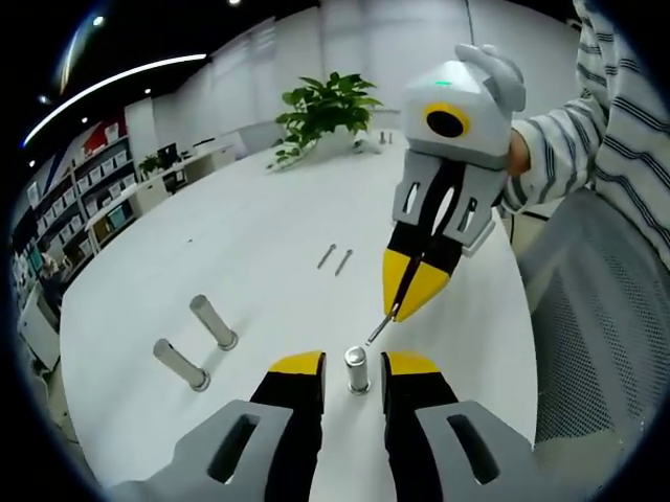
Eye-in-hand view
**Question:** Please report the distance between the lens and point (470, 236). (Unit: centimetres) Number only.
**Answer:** 13

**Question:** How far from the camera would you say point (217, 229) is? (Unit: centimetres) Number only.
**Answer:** 41

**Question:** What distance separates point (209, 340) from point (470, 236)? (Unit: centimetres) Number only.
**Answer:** 27

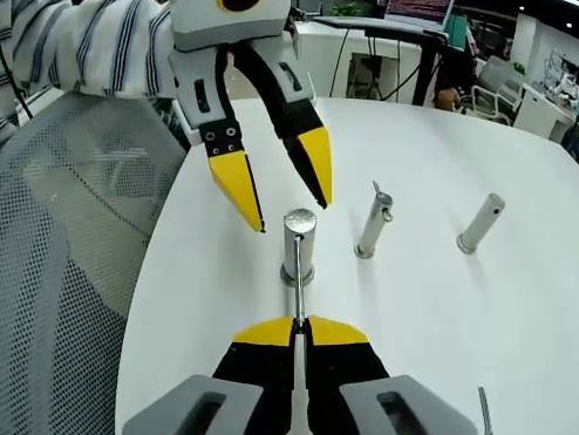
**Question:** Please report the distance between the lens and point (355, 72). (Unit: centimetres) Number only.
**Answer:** 203

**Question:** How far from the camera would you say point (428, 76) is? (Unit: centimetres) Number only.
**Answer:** 57

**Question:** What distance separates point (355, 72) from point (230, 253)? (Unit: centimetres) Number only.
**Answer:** 241

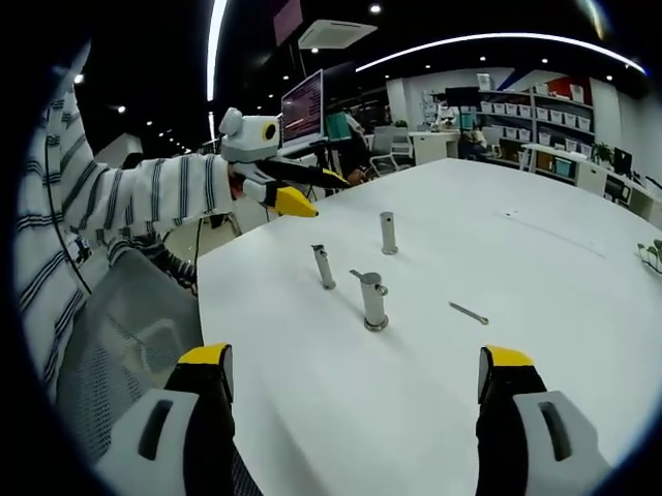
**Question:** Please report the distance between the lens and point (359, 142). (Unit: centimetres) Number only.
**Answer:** 211

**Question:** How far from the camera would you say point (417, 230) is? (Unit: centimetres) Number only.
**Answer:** 39

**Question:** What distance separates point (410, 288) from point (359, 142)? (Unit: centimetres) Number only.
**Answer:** 221

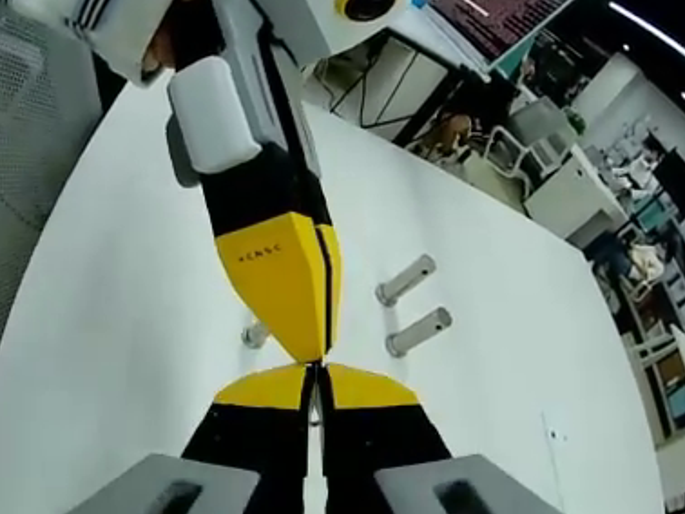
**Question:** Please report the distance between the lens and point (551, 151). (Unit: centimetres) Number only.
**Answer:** 304

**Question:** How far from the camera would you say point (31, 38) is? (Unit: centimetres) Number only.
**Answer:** 18

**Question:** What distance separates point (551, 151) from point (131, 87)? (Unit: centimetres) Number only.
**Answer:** 354

